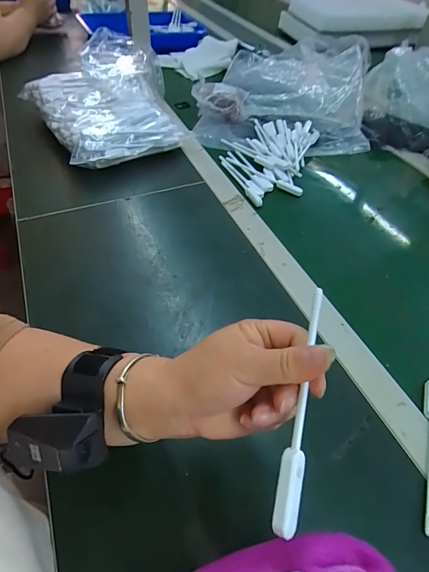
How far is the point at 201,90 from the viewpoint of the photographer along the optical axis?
0.772 meters

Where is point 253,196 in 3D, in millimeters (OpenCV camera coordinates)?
(63, -144, 553)

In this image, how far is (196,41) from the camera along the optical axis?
1.070 m

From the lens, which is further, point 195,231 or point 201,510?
point 195,231

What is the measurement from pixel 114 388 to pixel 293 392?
12.0 centimetres

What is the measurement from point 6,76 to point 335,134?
0.976 metres

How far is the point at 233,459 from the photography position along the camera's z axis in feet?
1.038

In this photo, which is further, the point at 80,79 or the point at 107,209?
the point at 80,79

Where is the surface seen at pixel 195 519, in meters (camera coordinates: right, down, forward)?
(-0.017, 0.206, 0.303)

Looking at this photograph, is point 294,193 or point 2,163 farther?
point 2,163

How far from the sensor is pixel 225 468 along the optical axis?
0.315m

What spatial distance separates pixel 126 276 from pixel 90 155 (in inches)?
9.66

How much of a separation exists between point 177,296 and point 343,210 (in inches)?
12.31

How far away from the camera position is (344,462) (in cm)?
30.5

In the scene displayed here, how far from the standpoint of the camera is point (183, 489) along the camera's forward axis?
0.310m

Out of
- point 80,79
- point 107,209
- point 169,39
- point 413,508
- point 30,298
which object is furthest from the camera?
point 169,39

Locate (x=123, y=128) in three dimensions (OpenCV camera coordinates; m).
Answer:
(-0.156, -0.268, 0.586)

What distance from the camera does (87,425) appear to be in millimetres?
212

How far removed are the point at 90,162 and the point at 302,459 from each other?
540 mm

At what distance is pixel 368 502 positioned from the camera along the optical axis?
0.940 feet

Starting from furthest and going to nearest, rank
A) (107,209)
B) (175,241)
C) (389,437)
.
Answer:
(107,209), (175,241), (389,437)

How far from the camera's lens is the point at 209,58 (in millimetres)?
971

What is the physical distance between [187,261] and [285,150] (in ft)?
1.114
